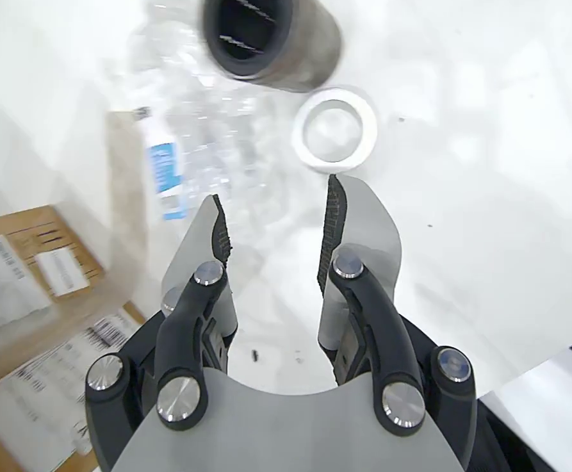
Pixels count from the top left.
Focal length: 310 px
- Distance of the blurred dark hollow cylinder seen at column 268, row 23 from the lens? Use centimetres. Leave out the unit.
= 14
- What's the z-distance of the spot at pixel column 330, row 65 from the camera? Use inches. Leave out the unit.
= 6
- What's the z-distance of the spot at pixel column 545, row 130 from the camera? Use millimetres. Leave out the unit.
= 141
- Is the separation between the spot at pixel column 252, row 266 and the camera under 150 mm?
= Nope
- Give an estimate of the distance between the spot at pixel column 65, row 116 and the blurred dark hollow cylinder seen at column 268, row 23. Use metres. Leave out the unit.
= 0.25
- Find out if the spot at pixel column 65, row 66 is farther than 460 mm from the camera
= Nope
